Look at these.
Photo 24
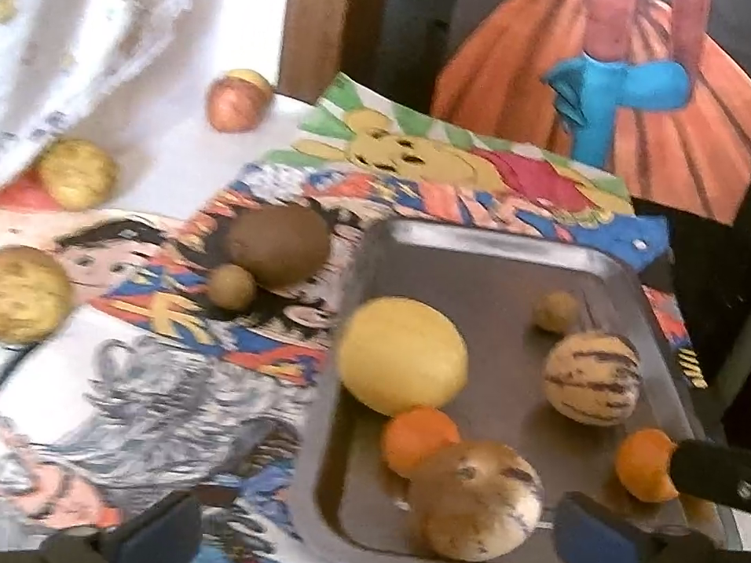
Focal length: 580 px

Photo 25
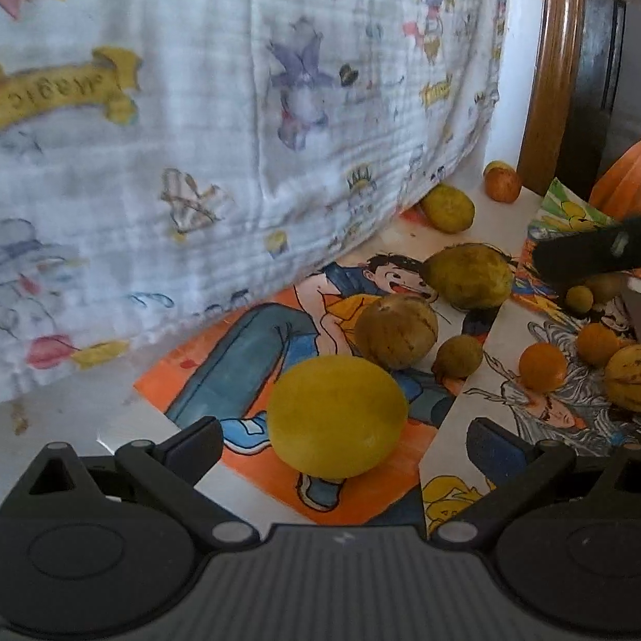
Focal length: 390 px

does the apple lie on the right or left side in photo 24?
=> left
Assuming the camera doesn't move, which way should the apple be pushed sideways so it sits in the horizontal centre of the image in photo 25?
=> left
